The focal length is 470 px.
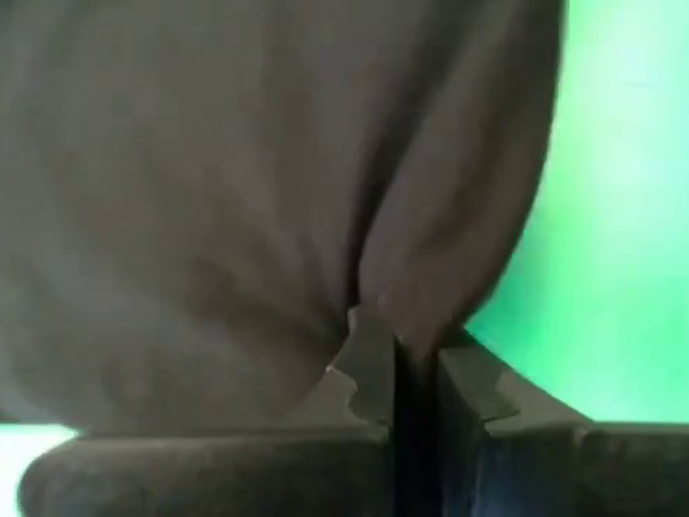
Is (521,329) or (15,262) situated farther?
(15,262)

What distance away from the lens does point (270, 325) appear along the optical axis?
14.9 cm

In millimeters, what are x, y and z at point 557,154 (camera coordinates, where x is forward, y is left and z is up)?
(128, -60, 29)

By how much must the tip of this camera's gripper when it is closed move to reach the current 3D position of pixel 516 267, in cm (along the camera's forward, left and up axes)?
(2.6, -3.5, 1.6)

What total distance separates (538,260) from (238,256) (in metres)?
0.094

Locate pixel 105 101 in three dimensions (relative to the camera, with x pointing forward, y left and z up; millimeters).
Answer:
(176, 89, 59)

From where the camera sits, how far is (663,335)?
0.122m

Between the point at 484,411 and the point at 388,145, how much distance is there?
84 mm

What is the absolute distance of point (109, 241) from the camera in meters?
0.176

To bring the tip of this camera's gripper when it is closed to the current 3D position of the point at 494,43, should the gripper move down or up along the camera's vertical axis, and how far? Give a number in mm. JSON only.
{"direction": "up", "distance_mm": 73}

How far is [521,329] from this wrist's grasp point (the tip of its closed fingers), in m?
0.045

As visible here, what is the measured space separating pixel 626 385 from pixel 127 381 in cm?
16.6

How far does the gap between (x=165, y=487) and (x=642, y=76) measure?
0.142 metres

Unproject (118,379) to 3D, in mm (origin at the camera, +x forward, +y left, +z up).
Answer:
(176, 84, -45)

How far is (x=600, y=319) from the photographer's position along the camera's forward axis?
0.416 ft

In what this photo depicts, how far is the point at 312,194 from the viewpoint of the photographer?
0.456 ft

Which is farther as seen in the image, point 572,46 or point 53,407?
point 53,407

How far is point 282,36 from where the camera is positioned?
0.472ft

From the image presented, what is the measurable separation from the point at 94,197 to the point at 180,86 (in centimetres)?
5.4

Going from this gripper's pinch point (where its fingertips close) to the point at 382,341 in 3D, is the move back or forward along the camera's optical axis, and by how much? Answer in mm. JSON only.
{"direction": "back", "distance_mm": 24}

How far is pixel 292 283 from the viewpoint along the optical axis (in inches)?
5.68

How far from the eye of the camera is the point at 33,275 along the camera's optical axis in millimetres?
189

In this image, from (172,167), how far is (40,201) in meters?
0.063

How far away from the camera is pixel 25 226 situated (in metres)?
0.190
